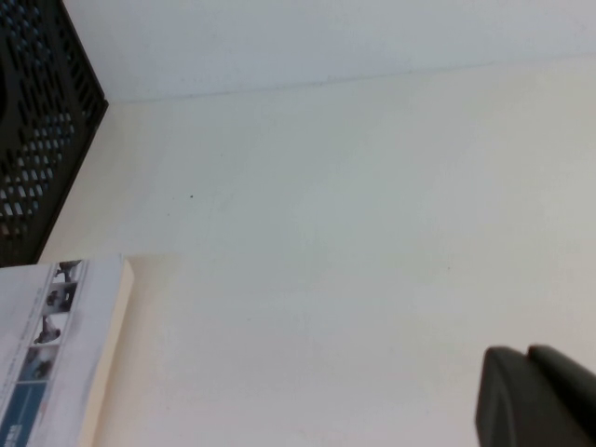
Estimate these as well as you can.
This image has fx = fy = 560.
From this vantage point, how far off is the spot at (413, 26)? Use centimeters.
Maybe 56.8 cm.

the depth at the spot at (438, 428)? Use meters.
0.344 m from the camera.

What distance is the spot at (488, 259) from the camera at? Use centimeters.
Close to 42.5 cm.

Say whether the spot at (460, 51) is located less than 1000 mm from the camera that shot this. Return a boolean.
true

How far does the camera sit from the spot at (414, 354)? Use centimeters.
Maybe 37.9 cm.

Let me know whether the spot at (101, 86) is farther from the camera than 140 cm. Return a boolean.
false

